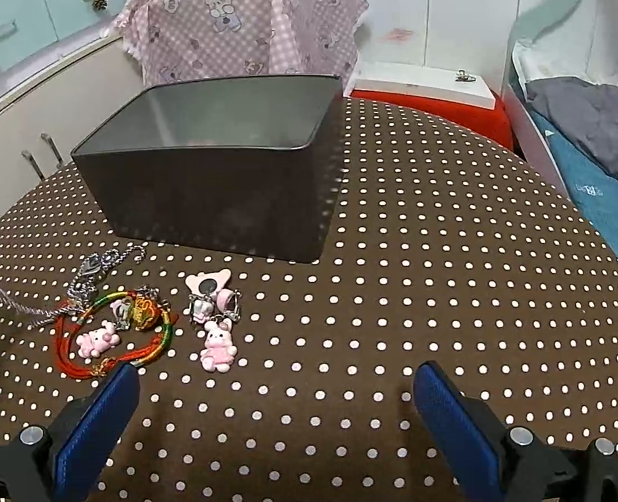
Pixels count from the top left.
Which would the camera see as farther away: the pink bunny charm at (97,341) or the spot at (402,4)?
the spot at (402,4)
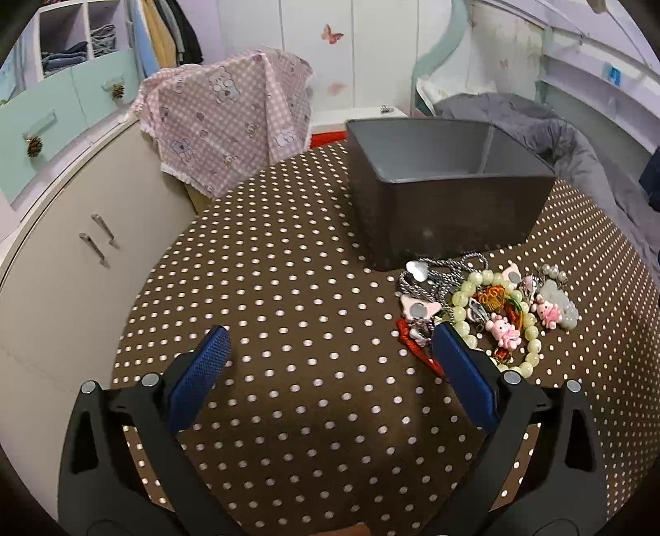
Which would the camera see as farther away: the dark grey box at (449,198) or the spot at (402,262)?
the spot at (402,262)
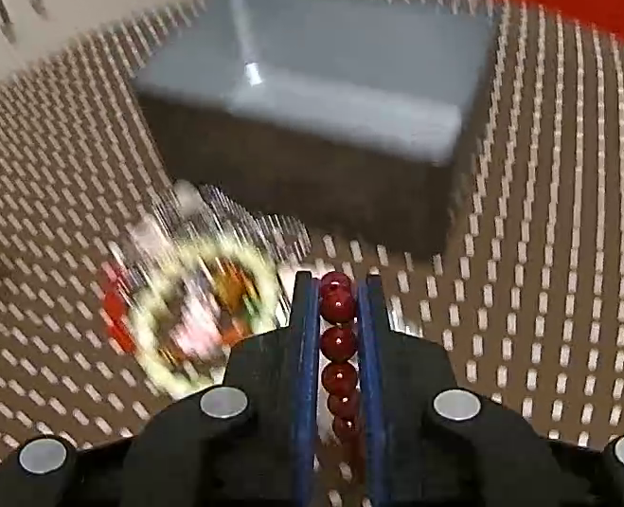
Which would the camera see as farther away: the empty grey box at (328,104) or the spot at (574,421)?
the empty grey box at (328,104)
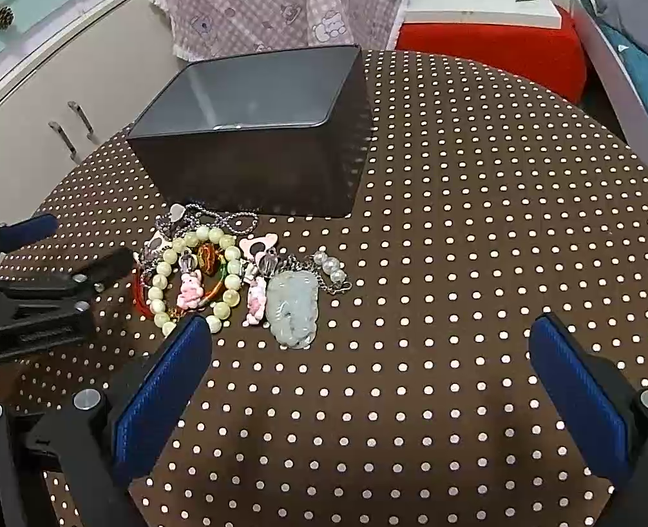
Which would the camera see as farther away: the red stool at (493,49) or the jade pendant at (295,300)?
the red stool
